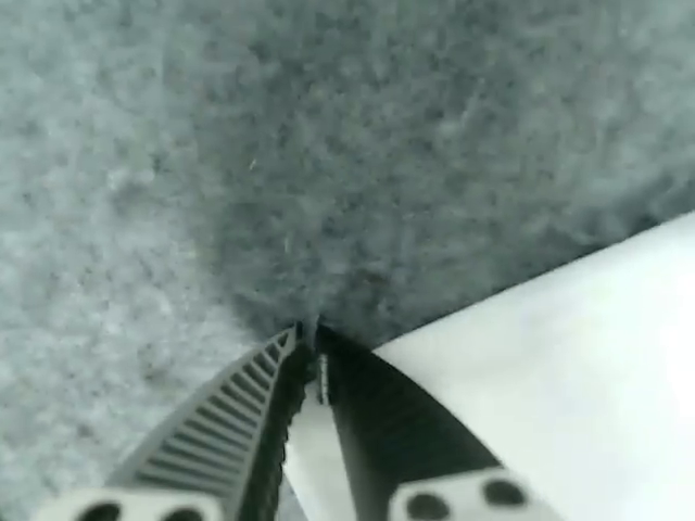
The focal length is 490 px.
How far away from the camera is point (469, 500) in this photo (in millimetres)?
72

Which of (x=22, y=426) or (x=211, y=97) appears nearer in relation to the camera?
(x=211, y=97)

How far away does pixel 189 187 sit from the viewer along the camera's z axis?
0.112 meters

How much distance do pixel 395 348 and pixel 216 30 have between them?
0.085 metres

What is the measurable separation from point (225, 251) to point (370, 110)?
48mm

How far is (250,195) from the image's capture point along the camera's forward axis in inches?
4.47

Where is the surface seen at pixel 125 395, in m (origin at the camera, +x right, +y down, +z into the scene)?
(-0.059, 0.038, 0.138)

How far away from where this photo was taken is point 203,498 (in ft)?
0.237

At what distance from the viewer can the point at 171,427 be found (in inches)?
3.58

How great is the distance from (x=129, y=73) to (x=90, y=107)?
0.012 meters

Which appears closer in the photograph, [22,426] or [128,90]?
[128,90]

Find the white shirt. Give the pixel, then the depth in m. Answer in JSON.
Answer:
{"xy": [565, 368], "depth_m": 0.132}

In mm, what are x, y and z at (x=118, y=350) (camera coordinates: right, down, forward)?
(-58, 24, 131)

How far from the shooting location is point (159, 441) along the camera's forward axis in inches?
3.45

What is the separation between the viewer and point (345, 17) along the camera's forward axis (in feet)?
0.318

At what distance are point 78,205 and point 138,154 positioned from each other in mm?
20

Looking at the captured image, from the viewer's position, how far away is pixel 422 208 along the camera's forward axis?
11.5 cm
